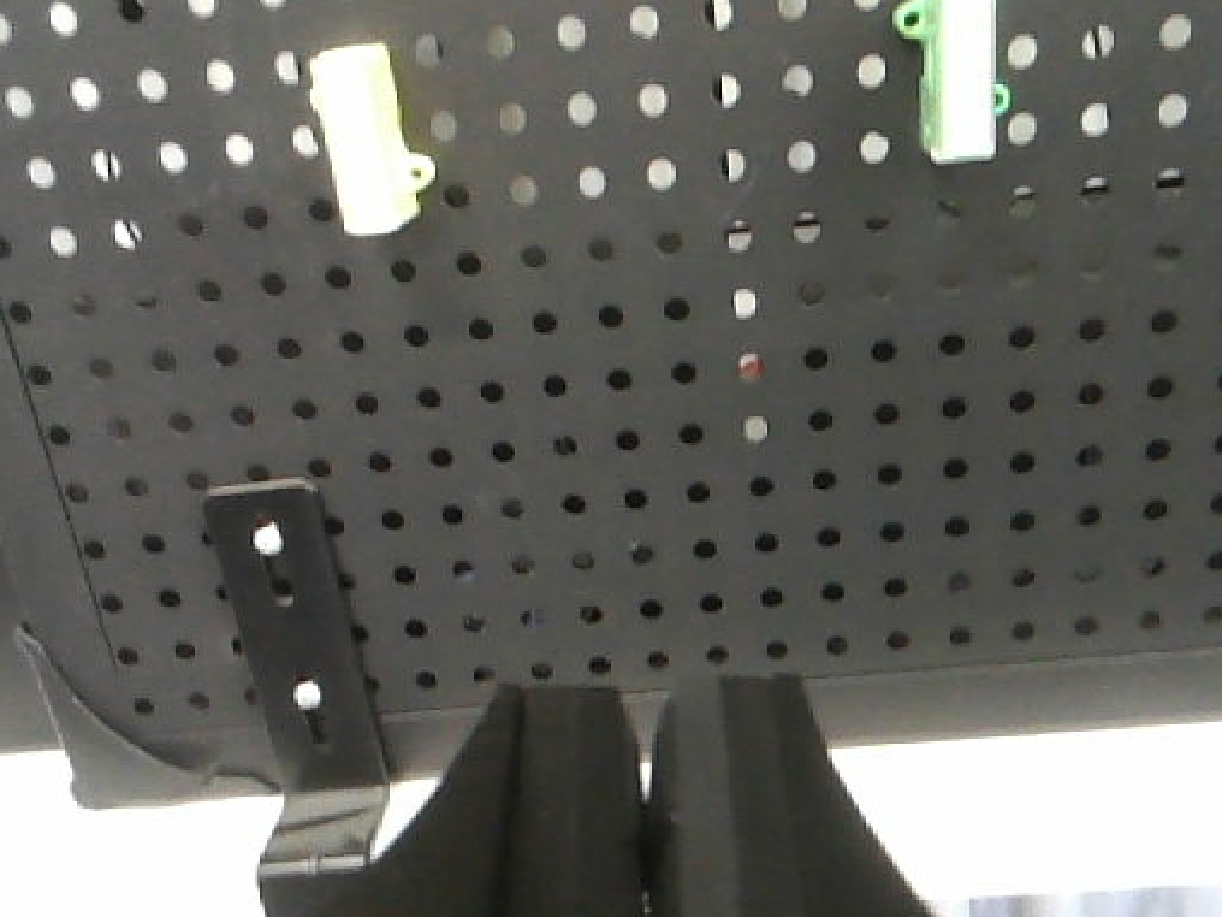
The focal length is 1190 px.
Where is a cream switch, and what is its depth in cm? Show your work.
Position in the image: (364, 138)
Endpoints: (350, 46), (397, 230)
Size in pixels = sqrt((397 - 350)^2 + (230 - 46)^2) = 190 px
True size: about 3.9 cm
Depth = focal length * true size / size in pixels = 1190 * 3.9 / 190 = 24.4 cm
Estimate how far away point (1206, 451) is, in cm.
29.2
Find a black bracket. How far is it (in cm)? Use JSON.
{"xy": [289, 634], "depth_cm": 31.9}
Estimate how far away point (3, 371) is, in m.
0.298
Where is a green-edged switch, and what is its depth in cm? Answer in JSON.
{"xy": [958, 61], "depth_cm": 24.5}
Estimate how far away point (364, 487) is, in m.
0.306
